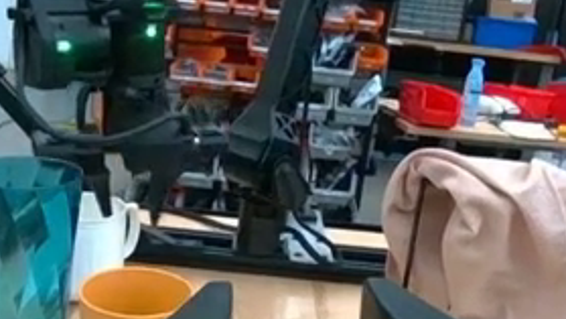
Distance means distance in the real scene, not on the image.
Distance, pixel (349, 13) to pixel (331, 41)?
Measured in 3D, the distance from pixel (349, 13) to pixel (331, 41) is 0.4 feet.
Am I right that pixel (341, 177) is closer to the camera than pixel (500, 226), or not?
No
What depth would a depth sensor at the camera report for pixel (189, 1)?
Seen from the camera, pixel (189, 1) lies at a depth of 7.5 feet.
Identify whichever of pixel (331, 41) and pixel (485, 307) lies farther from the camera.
Checking pixel (331, 41) against pixel (485, 307), the farther from the camera turns out to be pixel (331, 41).
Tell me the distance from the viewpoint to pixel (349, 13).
Relative to the camera, pixel (349, 13) sits at a depth of 7.3 feet.
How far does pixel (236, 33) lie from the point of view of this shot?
Seen from the camera, pixel (236, 33) lies at a depth of 7.7 feet.
